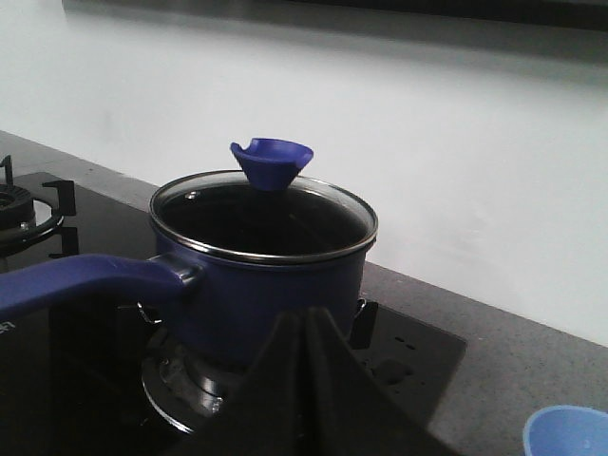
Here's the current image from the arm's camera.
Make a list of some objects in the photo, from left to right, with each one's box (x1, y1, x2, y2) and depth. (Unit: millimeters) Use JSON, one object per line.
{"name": "black gas stove", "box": [0, 172, 466, 456], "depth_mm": 382}
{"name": "blue pot", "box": [0, 140, 377, 366], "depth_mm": 284}
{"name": "light blue bowl", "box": [522, 406, 608, 456], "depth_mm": 259}

